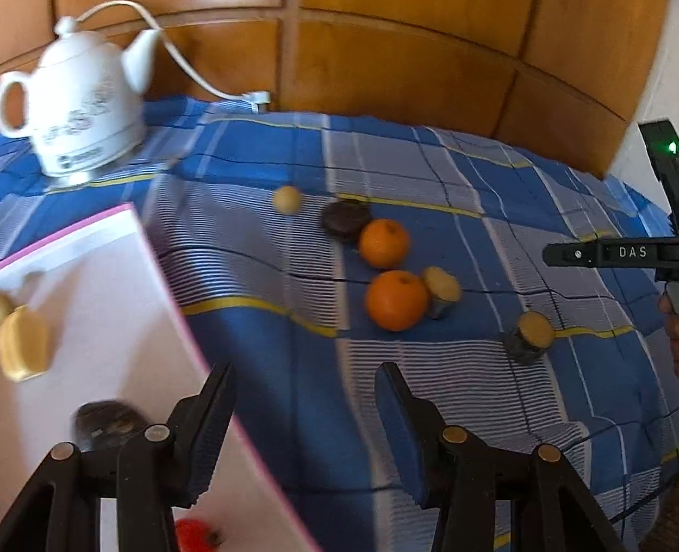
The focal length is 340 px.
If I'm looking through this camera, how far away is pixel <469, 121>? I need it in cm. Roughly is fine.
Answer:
51
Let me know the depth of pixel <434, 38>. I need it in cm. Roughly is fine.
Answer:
40
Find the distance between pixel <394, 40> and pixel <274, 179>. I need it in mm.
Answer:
305
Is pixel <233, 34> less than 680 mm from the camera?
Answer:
yes
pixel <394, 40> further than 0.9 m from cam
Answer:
no
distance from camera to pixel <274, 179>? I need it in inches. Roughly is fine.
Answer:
13
